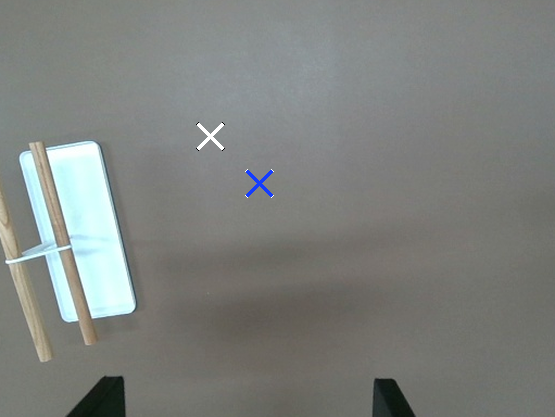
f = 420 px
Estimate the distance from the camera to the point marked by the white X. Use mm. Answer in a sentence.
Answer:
It's 557 millimeters away.
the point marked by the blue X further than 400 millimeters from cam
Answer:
Yes
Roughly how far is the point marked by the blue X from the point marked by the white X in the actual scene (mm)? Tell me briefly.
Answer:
87 millimeters or so.
